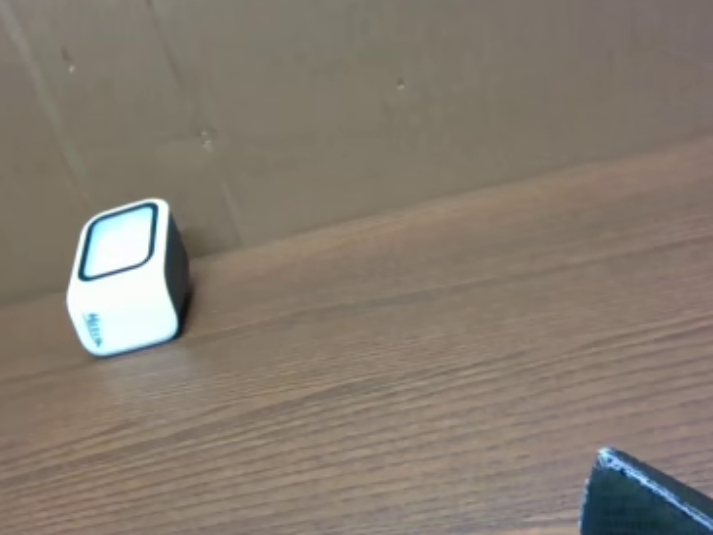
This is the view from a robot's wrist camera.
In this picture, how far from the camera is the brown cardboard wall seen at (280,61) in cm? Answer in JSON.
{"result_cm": 56.5}
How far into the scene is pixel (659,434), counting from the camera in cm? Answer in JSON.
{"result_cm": 32.6}
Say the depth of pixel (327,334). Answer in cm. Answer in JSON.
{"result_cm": 47.2}
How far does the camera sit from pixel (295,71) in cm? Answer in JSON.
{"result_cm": 56.9}
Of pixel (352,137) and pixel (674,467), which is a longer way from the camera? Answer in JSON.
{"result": "pixel (352,137)"}
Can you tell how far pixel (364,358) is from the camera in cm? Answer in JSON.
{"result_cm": 43.5}
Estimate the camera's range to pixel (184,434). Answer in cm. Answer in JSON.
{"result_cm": 40.9}
